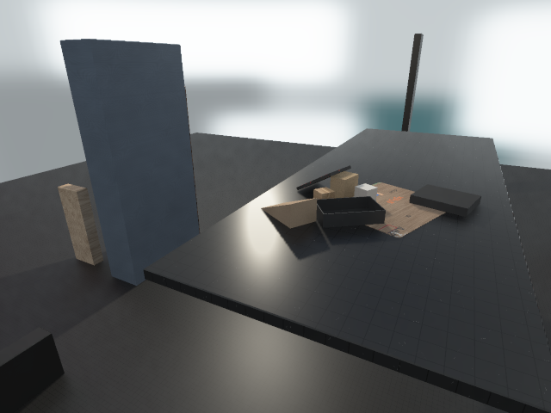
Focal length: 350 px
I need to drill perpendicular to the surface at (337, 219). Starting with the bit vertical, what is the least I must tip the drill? 90°
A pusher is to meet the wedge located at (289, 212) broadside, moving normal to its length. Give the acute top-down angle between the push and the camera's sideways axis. 31°
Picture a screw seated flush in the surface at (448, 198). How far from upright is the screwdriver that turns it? 0°
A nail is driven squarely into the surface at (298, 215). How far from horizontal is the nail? 0°
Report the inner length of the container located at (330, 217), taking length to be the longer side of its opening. 16.7 centimetres
